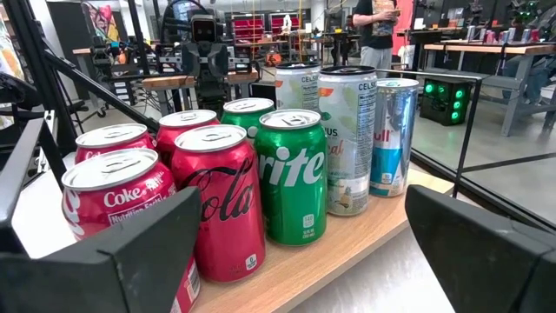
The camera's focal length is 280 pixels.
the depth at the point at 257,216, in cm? 23.8 centimetres
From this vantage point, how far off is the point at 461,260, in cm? 7.8 centimetres
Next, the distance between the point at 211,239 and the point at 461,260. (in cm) 18.3 centimetres
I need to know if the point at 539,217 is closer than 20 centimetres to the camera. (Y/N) N
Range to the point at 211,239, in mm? 224 millimetres
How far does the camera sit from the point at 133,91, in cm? 222.1 centimetres
